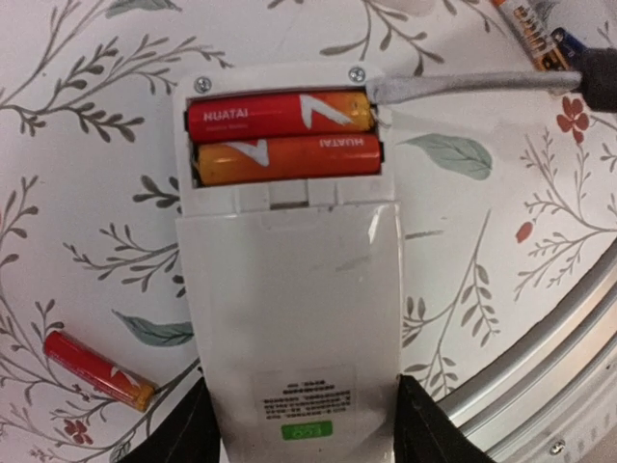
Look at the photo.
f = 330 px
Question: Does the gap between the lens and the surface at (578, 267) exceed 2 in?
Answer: Yes.

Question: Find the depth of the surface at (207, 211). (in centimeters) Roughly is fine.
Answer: ~8 cm.

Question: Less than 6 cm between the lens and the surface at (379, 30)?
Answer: No.

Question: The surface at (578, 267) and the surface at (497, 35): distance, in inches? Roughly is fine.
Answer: ~4 in.

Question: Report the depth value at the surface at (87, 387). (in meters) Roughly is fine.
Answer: ~0.10 m.

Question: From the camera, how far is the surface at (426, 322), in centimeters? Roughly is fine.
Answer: ~10 cm.

